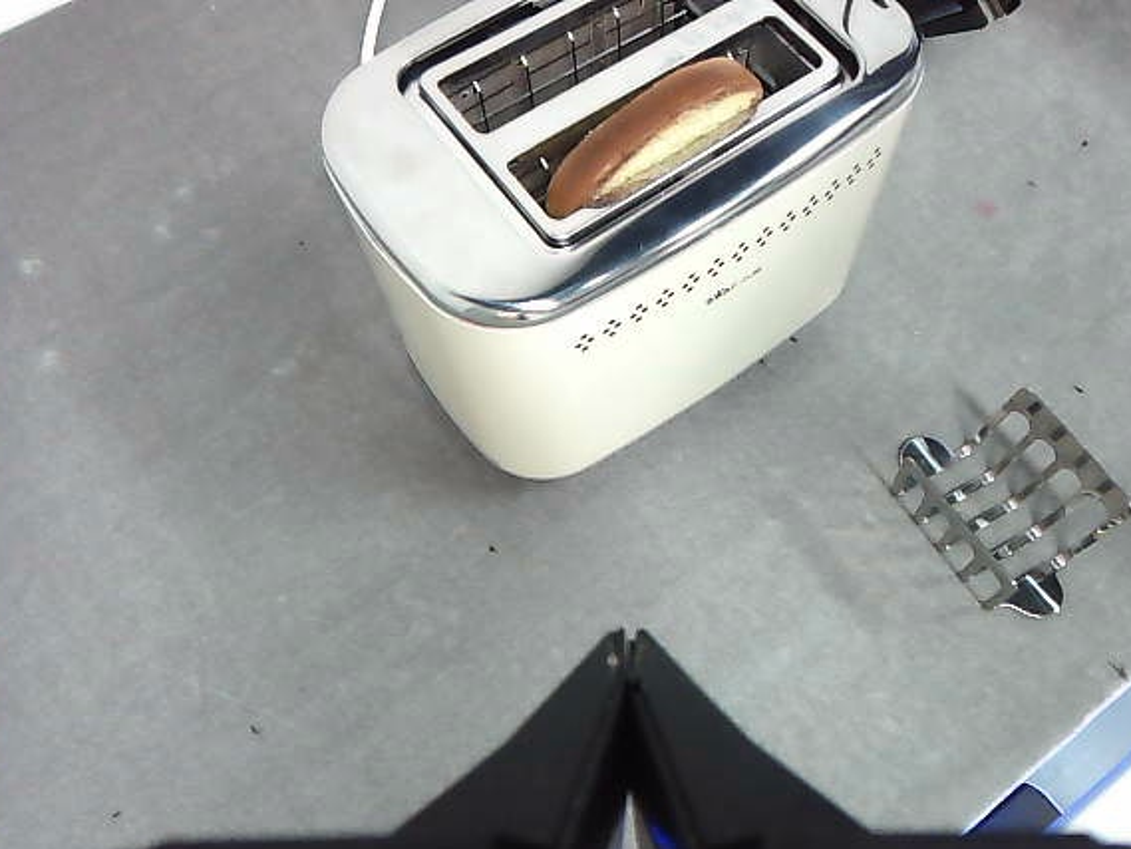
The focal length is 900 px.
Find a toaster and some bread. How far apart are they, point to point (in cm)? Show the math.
Toaster: pixel (561, 337), depth ≈ 35.7 cm
Bread: pixel (706, 98), depth ≈ 36.9 cm
Offset across the image ≈ 11.5 cm
Depth offset = 36.9 − 35.7 = 1.2 cm
Total distance = √(offset across the image² + depth offset²) = √(11.5² + 1.2²) = 11.6 cm
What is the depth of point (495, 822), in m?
0.08
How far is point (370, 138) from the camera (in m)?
0.37
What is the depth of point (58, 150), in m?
0.60
